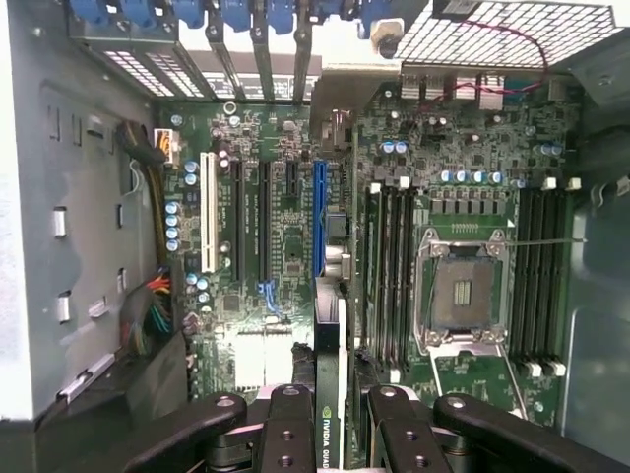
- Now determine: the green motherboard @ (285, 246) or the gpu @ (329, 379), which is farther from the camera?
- the green motherboard
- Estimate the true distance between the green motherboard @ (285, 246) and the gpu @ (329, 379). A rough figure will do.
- 0.17 metres
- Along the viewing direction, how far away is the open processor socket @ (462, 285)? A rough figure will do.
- 0.31 metres
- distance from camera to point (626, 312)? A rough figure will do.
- 0.26 metres
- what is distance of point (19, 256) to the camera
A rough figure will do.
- 0.15 metres
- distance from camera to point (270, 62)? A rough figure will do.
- 0.20 metres
